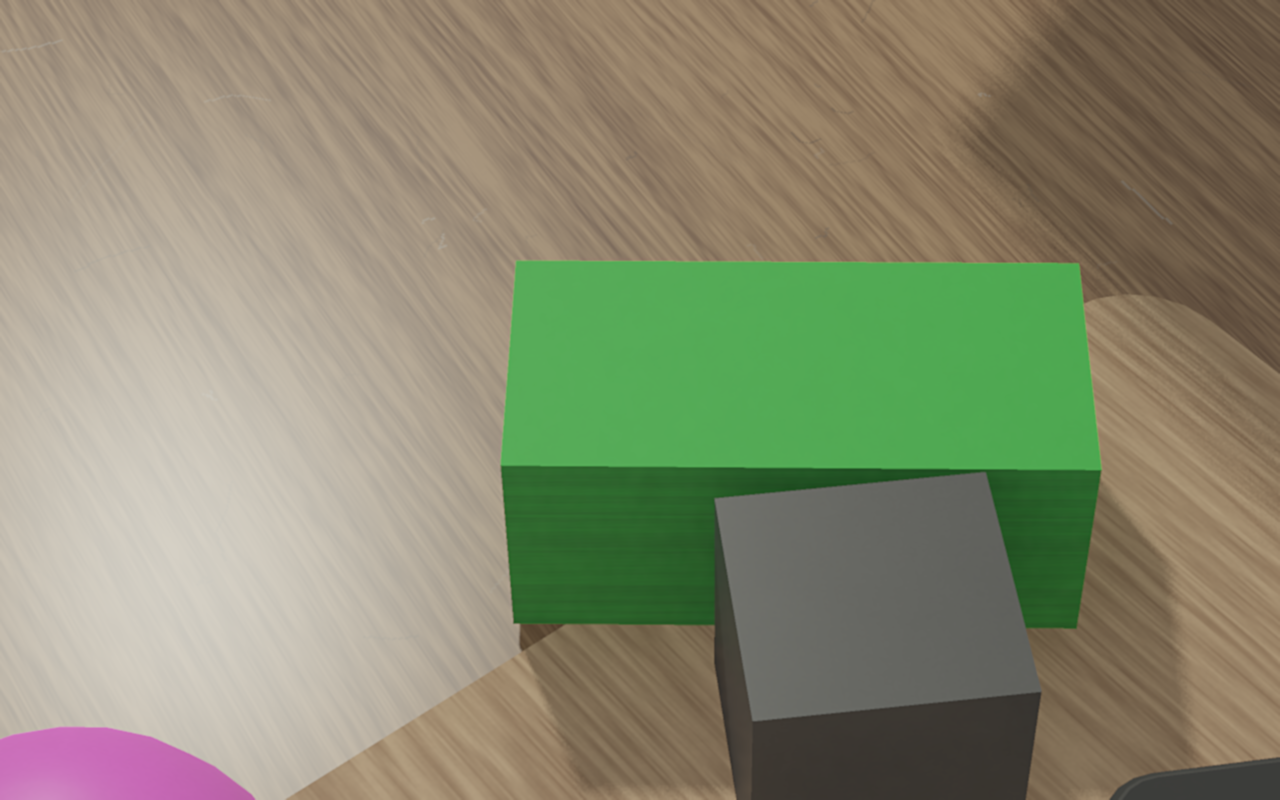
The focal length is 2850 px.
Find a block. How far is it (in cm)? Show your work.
Pixel: (782, 411)
Opposite edges: (502, 442), (1098, 446)
Apparent size = √((1098 - 502)² + (446 - 442)²) = 596 px
Physical size ≈ 8.9 cm
Distance = focal length × physical size / apparent size = 2850 × 8.9 / 596 = 42.6 cm
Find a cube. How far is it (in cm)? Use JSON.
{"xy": [872, 644], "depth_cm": 39.9}
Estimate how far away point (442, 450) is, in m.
0.482
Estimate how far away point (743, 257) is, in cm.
51.2
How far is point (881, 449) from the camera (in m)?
0.426
